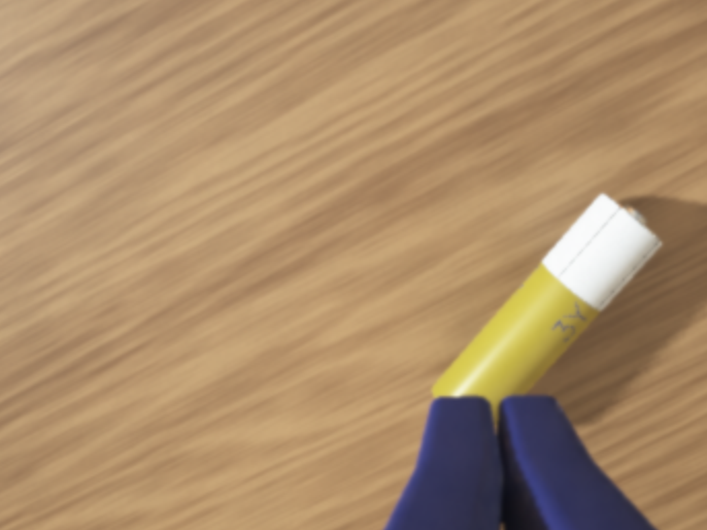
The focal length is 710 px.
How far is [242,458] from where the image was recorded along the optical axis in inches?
6.07

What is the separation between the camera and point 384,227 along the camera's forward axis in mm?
139

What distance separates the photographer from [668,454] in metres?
0.144

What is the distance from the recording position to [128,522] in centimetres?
16.1

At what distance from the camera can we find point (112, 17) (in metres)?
0.135
